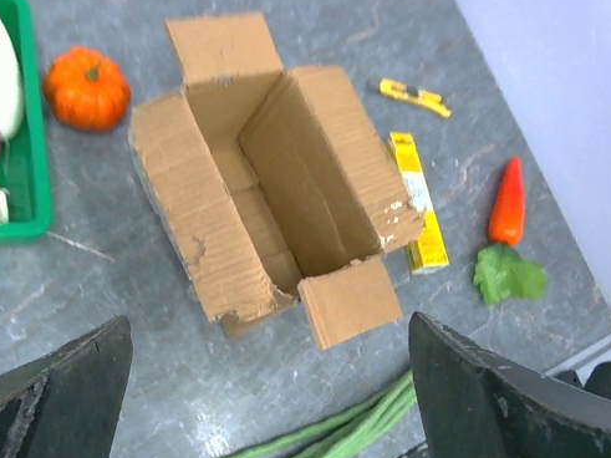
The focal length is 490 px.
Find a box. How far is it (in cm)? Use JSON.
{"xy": [273, 182], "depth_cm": 53.3}
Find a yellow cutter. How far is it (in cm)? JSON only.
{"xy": [397, 90], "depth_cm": 70.8}
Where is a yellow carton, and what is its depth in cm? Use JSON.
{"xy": [427, 257], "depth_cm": 59.6}
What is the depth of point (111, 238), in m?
0.479
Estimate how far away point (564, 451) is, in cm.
7.0
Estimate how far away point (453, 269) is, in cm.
65.3
